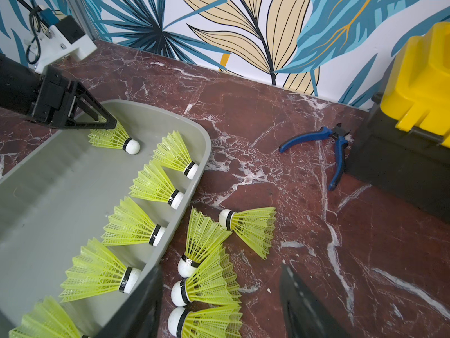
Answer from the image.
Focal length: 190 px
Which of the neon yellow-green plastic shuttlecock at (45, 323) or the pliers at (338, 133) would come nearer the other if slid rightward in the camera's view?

The neon yellow-green plastic shuttlecock.

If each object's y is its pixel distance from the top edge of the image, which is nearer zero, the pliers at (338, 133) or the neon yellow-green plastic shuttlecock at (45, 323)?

The pliers.

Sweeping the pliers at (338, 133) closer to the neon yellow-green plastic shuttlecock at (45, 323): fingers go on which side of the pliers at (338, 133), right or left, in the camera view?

Right.

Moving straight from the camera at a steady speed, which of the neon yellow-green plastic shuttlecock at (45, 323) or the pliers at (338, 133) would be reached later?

The pliers.

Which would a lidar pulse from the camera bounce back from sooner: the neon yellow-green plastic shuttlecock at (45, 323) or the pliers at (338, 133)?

The neon yellow-green plastic shuttlecock.

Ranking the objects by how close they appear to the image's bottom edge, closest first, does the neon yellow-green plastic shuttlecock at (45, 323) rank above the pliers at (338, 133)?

Yes.

